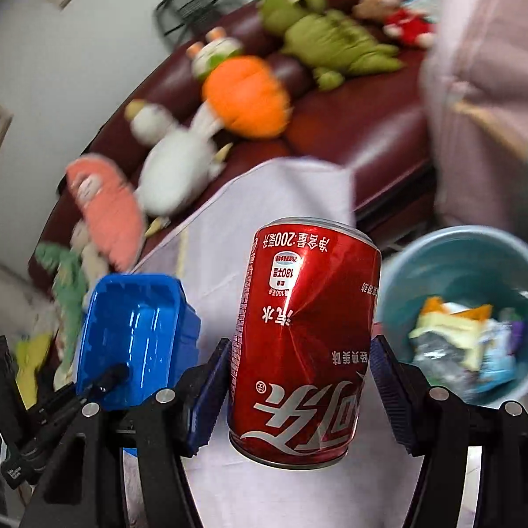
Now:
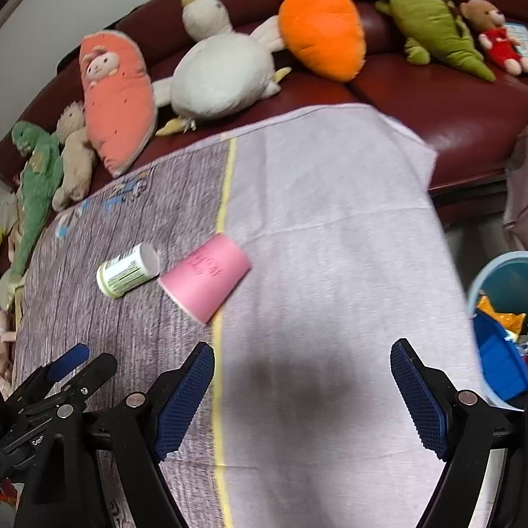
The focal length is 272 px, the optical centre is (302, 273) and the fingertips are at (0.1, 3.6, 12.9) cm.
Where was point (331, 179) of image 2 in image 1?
[240, 241]
